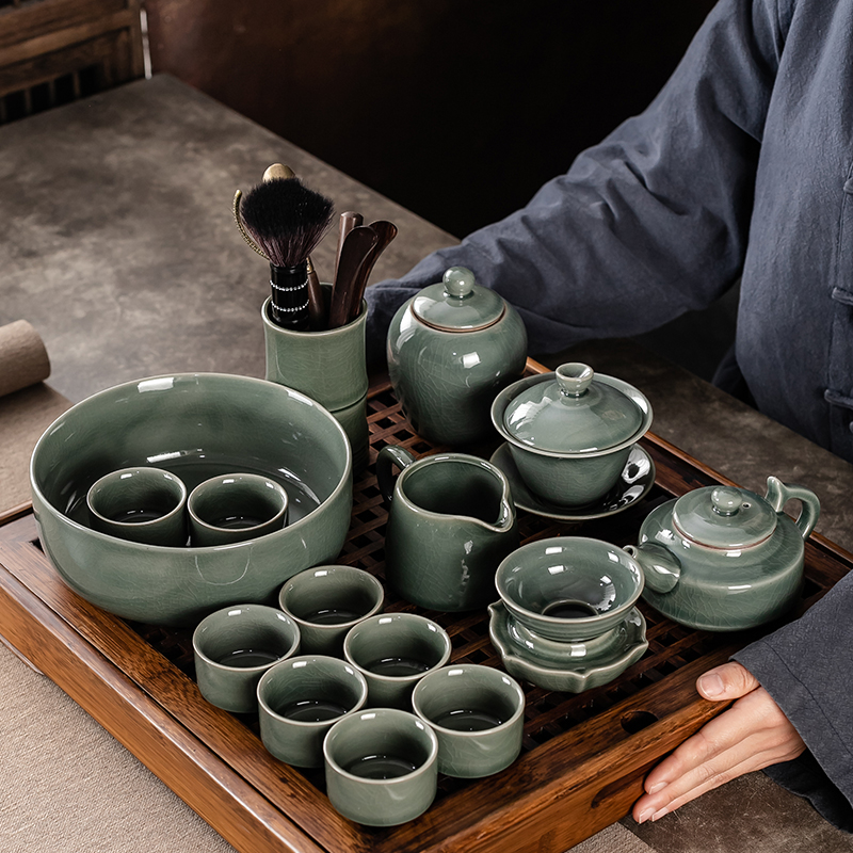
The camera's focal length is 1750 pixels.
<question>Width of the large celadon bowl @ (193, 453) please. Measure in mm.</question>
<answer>195 mm</answer>
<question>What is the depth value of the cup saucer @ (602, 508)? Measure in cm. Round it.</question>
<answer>110 cm</answer>
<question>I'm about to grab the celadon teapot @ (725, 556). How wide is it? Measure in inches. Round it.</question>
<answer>4 in</answer>
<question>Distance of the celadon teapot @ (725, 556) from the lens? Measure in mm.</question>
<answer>1006 mm</answer>
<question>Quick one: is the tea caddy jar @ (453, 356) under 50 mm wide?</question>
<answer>no</answer>
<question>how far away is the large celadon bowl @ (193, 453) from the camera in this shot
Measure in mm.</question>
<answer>1121 mm</answer>
